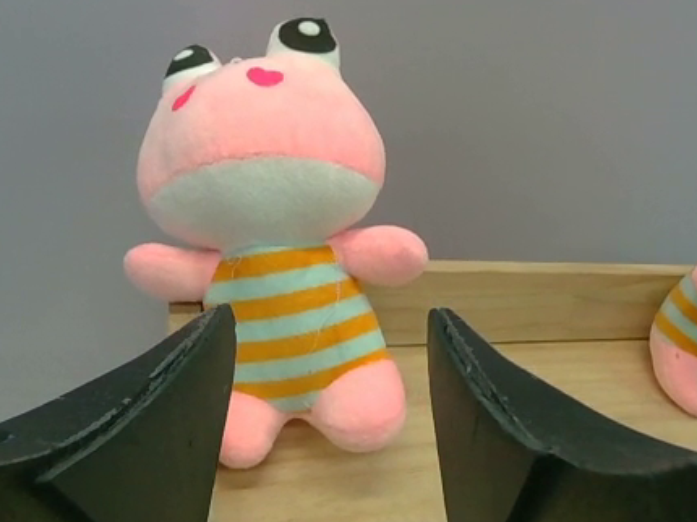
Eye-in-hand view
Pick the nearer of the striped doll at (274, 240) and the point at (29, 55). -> The striped doll at (274, 240).
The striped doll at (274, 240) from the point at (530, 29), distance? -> Roughly 250 millimetres.
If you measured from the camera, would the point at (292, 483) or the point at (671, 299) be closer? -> The point at (292, 483).
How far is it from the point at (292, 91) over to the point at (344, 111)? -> Roughly 24 millimetres.
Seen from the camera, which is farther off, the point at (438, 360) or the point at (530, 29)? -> The point at (530, 29).
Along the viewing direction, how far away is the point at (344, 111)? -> Roughly 276 millimetres.
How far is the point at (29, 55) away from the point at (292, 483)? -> Roughly 276 millimetres.
